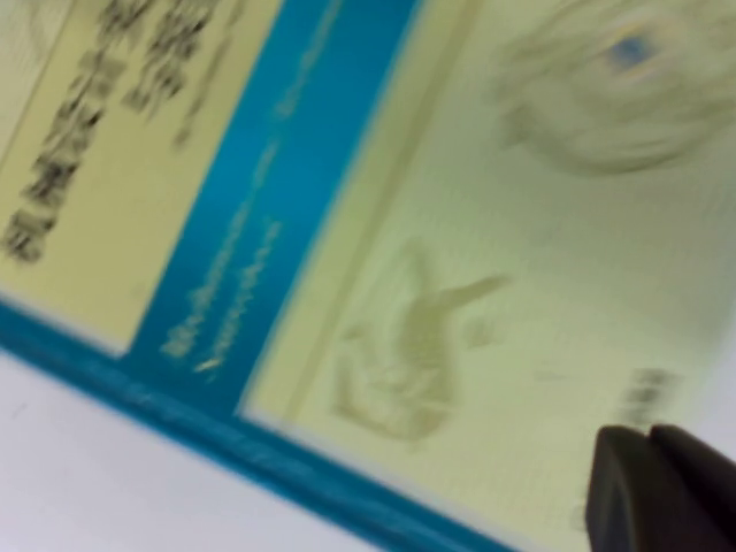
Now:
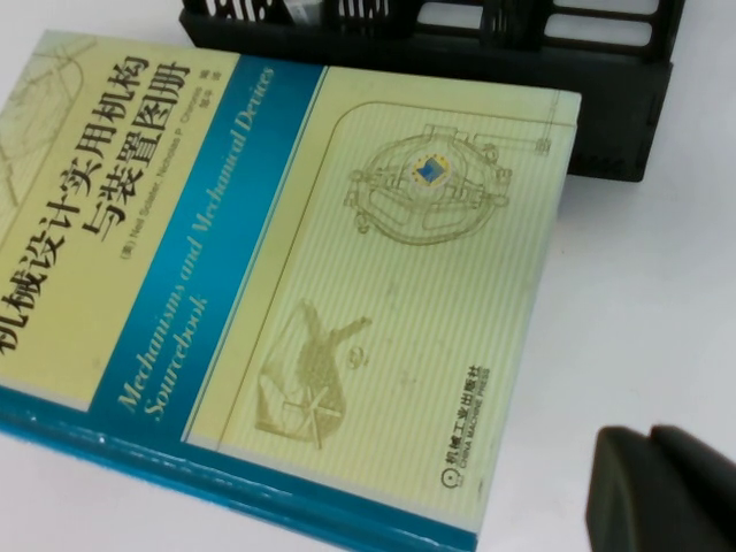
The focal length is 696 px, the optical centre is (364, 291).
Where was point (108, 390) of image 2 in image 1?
[151, 332]
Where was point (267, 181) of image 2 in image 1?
[375, 51]
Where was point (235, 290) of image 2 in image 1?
[319, 212]
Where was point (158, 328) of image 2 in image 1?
[218, 254]
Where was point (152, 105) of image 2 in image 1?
out of view
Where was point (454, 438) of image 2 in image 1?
hidden
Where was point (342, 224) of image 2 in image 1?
[479, 129]
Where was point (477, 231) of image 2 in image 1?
[694, 160]
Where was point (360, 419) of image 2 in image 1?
[479, 423]
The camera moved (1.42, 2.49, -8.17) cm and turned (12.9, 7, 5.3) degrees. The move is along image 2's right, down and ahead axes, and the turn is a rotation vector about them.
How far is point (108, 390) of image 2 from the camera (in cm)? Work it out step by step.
Match in image 1: (151, 332)
Lens distortion: small
Corrected for the turn = (151, 332) rotated by (-12.9, -7, -5.3) degrees = (55, 526)
Shift in y = 526 − 390 = 136 px
Pixels from centre = 526 − 291 = 235 px
Depth = (focal length × move down − pixels from centre × move ahead) ÷ shift = (696 × 2.49 − 235 × (-8.17)) ÷ 136 = (1733.04 − (-1919.95)) ÷ 136 = 3652.99 ÷ 136 = 26.9 cm
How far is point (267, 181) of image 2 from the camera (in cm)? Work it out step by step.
Match in image 1: (375, 51)
Lens distortion: small
Corrected for the turn = (375, 51) rotated by (-12.9, -7, -5.3) degrees = (277, 219)
Shift in y = 219 − 181 = 38 px
Pixels from centre = 219 − 291 = -72 px
Depth = (focal length × move down − pixels from centre × move ahead) ÷ shift = (696 × 2.49 − (-72) × (-8.17)) ÷ 38 = (1733.04 − 588.24) ÷ 38 = 1144.8 ÷ 38 = 30.1 cm
